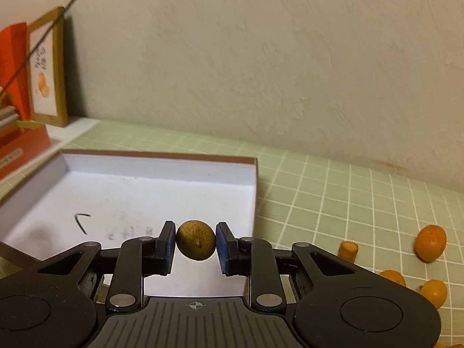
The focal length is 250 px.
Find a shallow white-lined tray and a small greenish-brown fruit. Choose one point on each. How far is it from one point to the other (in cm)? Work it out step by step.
Shallow white-lined tray: pixel (128, 192), depth: about 34.4 cm
Small greenish-brown fruit: pixel (195, 236), depth: about 11.9 cm
Difference across the image: about 9.5 cm
Depth difference = 34.4 - 11.9 = 22.5 cm
Distance = sqrt(difference across the image^2 + depth difference^2) = sqrt(9.5^2 + 22.5^2) = 24.4 cm
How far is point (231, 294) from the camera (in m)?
0.200
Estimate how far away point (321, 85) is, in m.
0.357
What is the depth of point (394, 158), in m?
0.334
